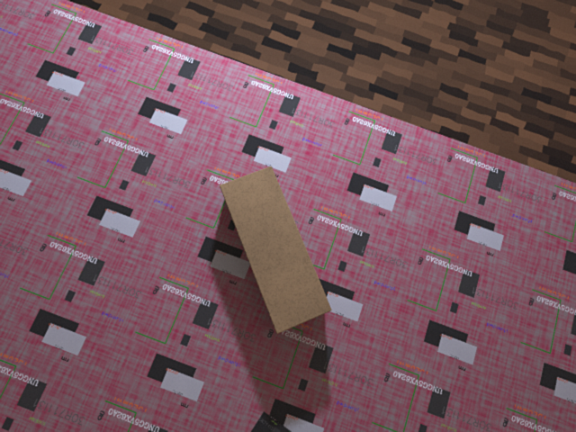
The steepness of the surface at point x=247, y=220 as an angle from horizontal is 0 degrees.
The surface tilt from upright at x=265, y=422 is 82 degrees.
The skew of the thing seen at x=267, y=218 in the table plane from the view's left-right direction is 68 degrees.
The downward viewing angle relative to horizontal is 77 degrees.
